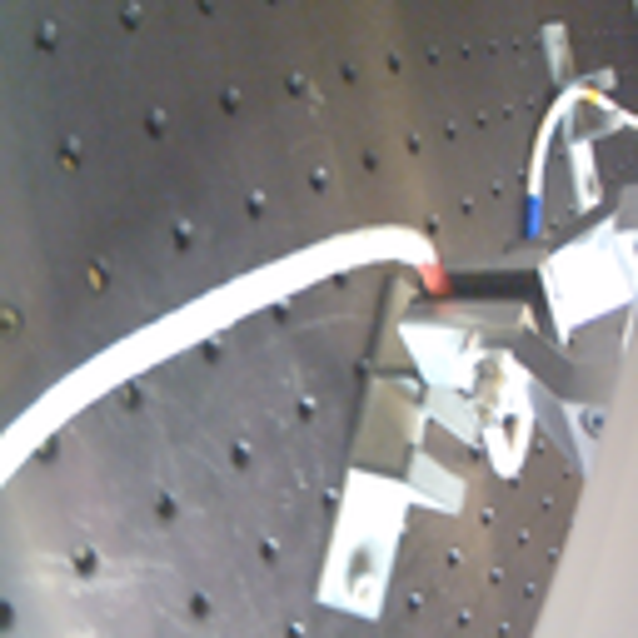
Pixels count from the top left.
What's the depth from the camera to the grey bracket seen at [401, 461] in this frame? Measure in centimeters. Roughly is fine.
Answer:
15 cm
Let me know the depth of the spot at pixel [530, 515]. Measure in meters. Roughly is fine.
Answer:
0.24 m
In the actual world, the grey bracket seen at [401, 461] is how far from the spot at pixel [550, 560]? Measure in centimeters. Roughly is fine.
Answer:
16 cm
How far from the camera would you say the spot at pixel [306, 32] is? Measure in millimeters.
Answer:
168 mm
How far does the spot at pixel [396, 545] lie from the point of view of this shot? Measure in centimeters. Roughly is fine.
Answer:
19 cm
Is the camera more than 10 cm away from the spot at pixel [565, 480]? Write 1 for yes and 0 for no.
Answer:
1
